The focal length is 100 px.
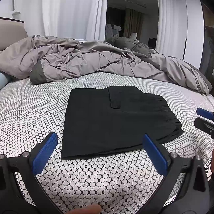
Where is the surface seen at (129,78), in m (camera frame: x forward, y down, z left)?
(0.690, -0.205, -0.162)

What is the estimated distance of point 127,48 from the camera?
84.5 centimetres

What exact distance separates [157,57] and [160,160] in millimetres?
999

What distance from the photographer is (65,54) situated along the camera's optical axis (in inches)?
25.82

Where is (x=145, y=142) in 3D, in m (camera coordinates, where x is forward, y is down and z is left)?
(0.106, 0.041, -0.044)

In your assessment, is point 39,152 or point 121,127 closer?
point 39,152

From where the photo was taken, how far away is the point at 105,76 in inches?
26.10

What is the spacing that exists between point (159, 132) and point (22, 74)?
779mm

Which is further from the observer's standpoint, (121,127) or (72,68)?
(72,68)

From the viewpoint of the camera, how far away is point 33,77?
0.444m

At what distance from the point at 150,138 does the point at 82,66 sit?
65.1 centimetres

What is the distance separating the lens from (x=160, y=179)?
5.91 inches

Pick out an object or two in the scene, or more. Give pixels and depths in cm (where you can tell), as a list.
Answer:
- rumpled grey duvet [85,61]: 65.8 cm
- black pants [115,120]
- honeycomb-patterned mattress [20,118]

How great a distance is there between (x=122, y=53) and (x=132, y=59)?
0.349ft

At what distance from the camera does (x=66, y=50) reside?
2.301ft

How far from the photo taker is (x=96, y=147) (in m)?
0.194

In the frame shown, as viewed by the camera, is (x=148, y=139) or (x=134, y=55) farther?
(x=134, y=55)

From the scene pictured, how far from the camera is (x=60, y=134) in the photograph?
0.742 ft
